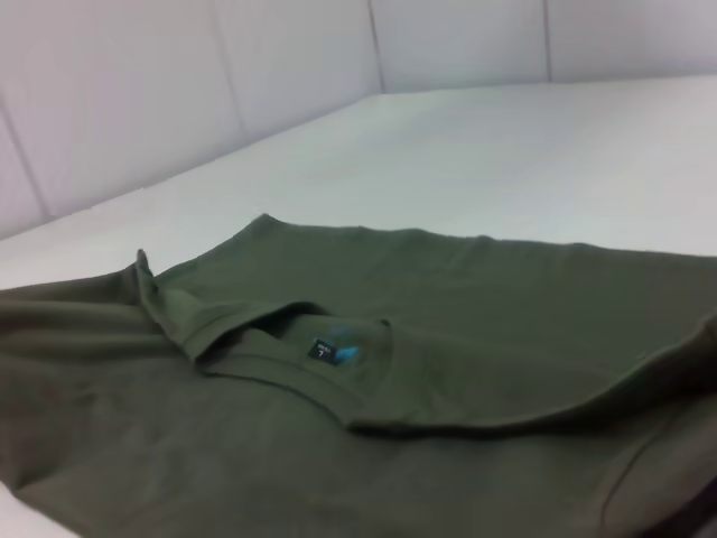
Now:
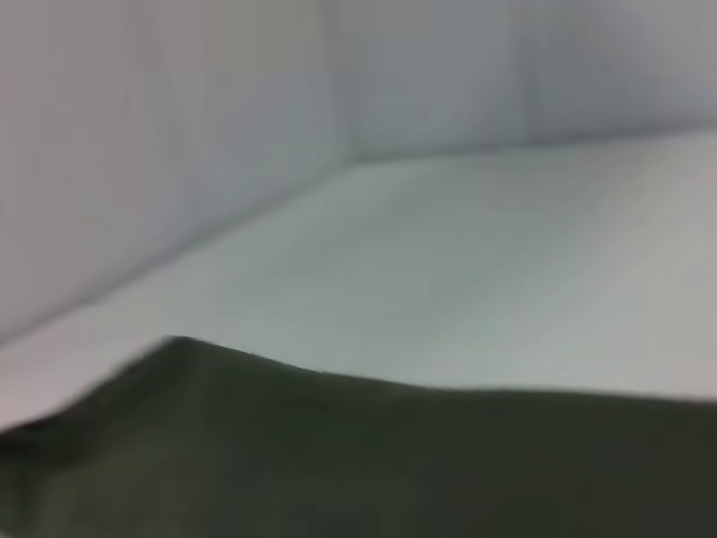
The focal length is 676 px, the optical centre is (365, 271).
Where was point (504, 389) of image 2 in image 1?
[530, 235]
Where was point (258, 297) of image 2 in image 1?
[306, 183]
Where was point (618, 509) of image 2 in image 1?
[619, 291]
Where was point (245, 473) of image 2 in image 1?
[322, 281]
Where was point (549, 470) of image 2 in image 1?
[566, 274]
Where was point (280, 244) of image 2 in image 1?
[320, 149]
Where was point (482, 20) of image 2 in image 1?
out of view
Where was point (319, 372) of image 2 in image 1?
[372, 227]
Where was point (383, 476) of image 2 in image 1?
[435, 280]
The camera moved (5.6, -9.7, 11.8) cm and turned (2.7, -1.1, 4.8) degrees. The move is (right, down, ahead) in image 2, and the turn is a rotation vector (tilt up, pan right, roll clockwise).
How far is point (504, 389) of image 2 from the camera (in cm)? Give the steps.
Same point in image 1: (530, 235)
Lens distortion: small
Corrected for the turn = (530, 235) rotated by (-2.7, 1.1, -4.8) degrees = (541, 252)
Parallax in y = 252 - 389 = -137 px
Pixels from centre = 252 - 271 = -19 px
Depth = (focal length · move down - pixels from centre · move ahead) / parallax = (676 · (-9.7) - (-19) · 11.8) / (-137) = (-6557.2 - (-224.2)) / (-137) = -6333 / (-137) = 46.2 cm
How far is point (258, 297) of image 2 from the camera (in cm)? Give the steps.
Same point in image 1: (306, 183)
Lens distortion: small
Corrected for the turn = (306, 183) rotated by (-2.7, 1.1, -4.8) degrees = (314, 220)
Parallax in y = 220 - 297 = -77 px
Pixels from centre = 220 - 271 = -51 px
Depth = (focal length · move down - pixels from centre · move ahead) / parallax = (676 · (-9.7) - (-51) · 11.8) / (-77) = (-6557.2 - (-601.8)) / (-77) = -5955.4 / (-77) = 77.3 cm
